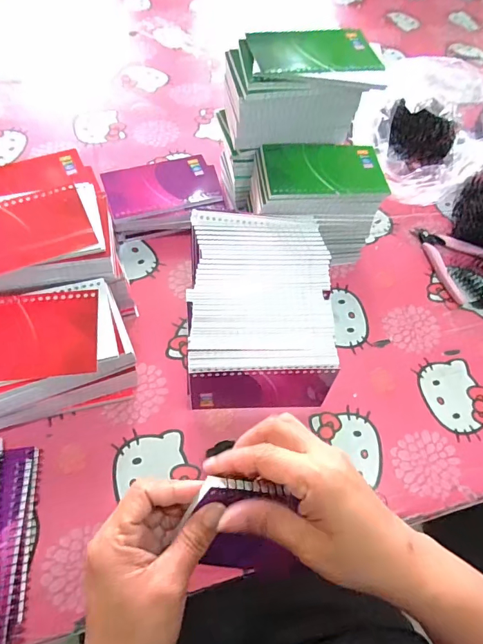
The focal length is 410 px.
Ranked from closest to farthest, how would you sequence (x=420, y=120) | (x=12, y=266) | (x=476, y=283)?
(x=12, y=266) → (x=476, y=283) → (x=420, y=120)

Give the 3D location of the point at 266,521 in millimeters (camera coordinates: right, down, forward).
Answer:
(15, 117, 241)

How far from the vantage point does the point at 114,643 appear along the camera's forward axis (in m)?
0.215

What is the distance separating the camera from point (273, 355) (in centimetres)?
36.5

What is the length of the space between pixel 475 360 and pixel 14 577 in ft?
1.604

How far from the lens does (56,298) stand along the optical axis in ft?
1.189

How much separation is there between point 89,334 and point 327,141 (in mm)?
339

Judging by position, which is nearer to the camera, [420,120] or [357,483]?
[357,483]

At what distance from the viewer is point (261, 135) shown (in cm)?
45.3

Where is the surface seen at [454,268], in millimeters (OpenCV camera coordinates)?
(270, -68, 522)

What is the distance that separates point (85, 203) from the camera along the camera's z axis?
0.377m

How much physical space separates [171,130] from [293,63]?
27.6 centimetres

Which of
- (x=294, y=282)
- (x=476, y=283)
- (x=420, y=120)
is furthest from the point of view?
(x=420, y=120)

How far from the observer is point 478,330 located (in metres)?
0.485

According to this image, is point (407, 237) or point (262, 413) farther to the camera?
point (407, 237)

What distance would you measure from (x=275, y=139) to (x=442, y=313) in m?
0.283

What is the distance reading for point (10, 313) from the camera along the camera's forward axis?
35.3 centimetres

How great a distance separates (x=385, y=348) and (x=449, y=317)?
0.098m

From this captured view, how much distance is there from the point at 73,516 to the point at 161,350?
17.3cm

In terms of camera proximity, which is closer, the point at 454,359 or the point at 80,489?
the point at 80,489

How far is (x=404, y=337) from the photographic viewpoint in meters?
0.472

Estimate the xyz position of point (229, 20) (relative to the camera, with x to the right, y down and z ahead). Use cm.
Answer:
(-2.4, -61.7, 84.2)

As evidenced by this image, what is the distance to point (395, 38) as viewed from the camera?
2.740 feet
